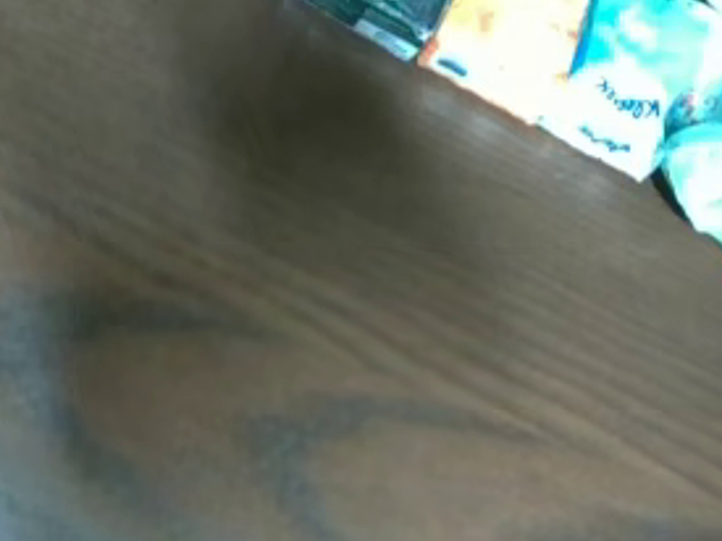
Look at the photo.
Query: distance from camera to the surface at column 158, row 300? Use a full sentence.
Result: The surface at column 158, row 300 is at a depth of 27.6 centimeters.
Query: Let me know the depth of the surface at column 17, row 106. Use a full sentence.
Result: From where the picture was taken, the surface at column 17, row 106 is about 27.3 centimeters away.
Query: How far does the camera sit from the surface at column 237, row 48? Use a full sentence.
Result: From where the picture was taken, the surface at column 237, row 48 is about 30.0 centimeters away.
